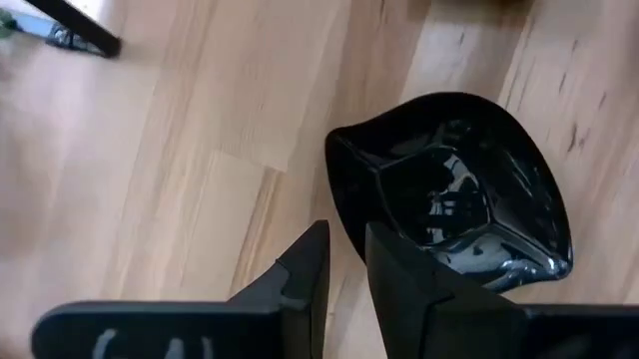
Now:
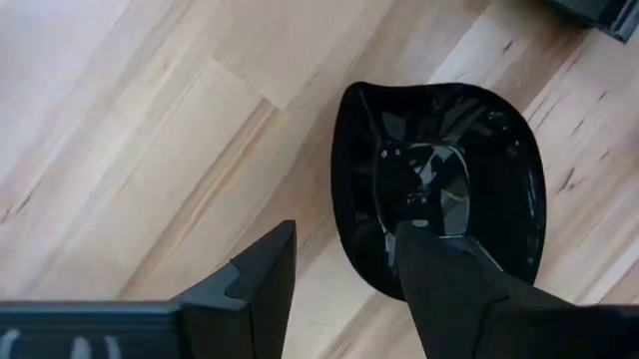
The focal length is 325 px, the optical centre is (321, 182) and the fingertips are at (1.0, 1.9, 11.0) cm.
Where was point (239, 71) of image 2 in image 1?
[239, 152]
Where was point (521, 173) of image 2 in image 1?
[501, 159]
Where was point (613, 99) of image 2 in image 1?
[587, 43]
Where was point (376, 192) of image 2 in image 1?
[392, 214]
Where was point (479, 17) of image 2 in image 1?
[424, 24]
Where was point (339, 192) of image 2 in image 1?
[354, 230]
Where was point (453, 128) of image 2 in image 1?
[432, 137]
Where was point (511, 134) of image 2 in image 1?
[478, 128]
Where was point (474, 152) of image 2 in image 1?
[463, 149]
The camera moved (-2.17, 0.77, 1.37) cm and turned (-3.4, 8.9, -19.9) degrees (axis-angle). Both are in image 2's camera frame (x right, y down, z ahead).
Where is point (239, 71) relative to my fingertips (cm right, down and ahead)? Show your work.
Match in image 1: (239, 152)
Lens distortion: small
With the camera's turn undone = (239, 152) rotated by (3.4, -8.9, 19.9) degrees = (202, 94)
Disparity in x = 202 - 239 = -37 px
Pixels from centre = 202 - 321 = -119 px
Depth = (focal length * move right - pixels from centre * move ahead) / disparity = (325 * (-2.17) - (-119) * 1.37) / (-37) = (-705.25 - (-163.03)) / (-37) = -542.22 / (-37) = 14.7 cm
Right of the camera = (x - centre x) * depth / focal length = (239 - 321) * 14.7 / 325 = -3.7 cm
Down from the camera = (y - centre y) * depth / focal length = (71 - 182) * 14.7 / 325 = -5.0 cm
Offset = (right, down, depth) - fingertips = (-3.7, -5.0, 14.7) - (1.0, 1.9, 11.0) = (-4.7, -6.9, 3.7) cm
Would the fingertips close on that exact spot? no
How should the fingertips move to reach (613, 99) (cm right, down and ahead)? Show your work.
Match in image 1: (587, 43)
Lens distortion: small
With the camera's turn undone = (587, 43) rotated by (3.4, -8.9, 19.9) degrees = (546, 120)
Disparity in x = 546 - 613 = -67 px
Pixels from centre = 546 - 321 = 225 px
Depth = (focal length * move right - pixels from centre * move ahead) / disparity = (325 * (-2.17) - 225 * 1.37) / (-67) = (-705.25 - 308.25) / (-67) = -1013.5 / (-67) = 15.1 cm
Right of the camera: about 13.8 cm
Down from the camera: about -3.9 cm
Offset = (right, down, depth) - fingertips = (13.8, -3.9, 15.1) - (1.0, 1.9, 11.0) = (12.8, -5.8, 4.1) cm
Would the fingertips close on that exact spot? no
